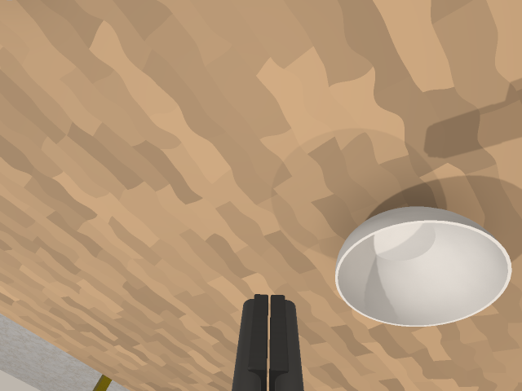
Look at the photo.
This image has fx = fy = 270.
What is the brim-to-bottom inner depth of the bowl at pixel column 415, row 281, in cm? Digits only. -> 5.2
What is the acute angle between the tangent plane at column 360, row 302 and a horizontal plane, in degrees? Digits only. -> 80
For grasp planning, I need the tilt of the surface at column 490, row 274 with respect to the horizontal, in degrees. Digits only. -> 75
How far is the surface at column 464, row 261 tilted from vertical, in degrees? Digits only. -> 39
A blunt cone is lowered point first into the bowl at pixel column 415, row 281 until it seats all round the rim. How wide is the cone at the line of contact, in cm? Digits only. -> 12.6
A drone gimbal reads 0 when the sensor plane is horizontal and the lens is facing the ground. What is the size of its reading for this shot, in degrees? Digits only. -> 35
